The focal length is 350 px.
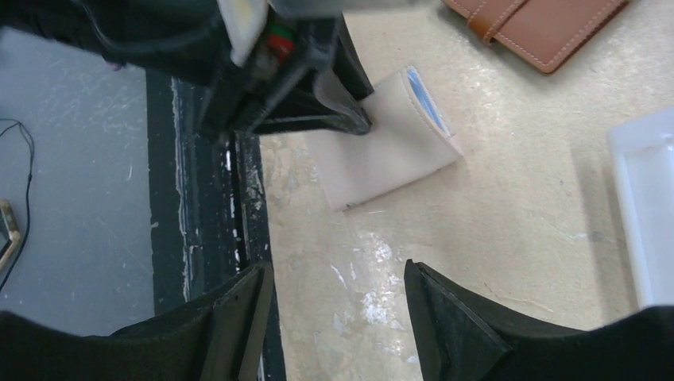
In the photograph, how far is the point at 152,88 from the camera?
0.383 meters

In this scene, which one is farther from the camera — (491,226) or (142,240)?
(142,240)

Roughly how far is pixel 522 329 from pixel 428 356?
53mm

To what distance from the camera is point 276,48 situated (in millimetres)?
112

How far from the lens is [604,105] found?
206 millimetres

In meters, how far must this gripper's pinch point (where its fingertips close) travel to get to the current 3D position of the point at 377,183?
0.109

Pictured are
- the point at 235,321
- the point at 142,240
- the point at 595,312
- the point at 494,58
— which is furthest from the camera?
the point at 142,240

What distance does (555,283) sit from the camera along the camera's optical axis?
0.685 ft

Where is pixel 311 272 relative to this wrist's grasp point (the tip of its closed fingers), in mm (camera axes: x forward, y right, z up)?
(135, -24, -37)

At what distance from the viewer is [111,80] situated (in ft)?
1.374

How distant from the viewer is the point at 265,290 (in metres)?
0.139

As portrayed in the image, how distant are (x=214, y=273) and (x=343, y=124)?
0.202 m

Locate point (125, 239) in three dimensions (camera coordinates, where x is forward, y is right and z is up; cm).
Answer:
(37.9, -24.1, -4.9)

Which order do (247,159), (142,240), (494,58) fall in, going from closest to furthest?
(494,58) → (247,159) → (142,240)

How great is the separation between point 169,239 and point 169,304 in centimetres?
6.4

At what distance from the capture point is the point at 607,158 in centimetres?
20.3

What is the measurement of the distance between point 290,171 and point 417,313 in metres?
0.199

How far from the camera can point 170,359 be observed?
2.46 inches

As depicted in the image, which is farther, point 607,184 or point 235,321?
point 607,184

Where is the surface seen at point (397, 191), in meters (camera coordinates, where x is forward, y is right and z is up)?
(0.258, 0.041, 0.003)

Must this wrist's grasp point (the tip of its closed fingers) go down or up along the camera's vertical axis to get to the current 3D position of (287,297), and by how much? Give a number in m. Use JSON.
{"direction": "down", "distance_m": 0.060}

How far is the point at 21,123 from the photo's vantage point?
508 millimetres

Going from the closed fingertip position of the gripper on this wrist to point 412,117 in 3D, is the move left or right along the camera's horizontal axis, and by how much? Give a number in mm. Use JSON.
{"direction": "right", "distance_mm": 45}

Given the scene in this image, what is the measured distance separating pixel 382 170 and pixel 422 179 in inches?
1.24

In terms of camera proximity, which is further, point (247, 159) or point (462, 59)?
point (247, 159)

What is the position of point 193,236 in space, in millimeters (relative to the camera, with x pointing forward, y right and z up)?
(337, -147, -40)
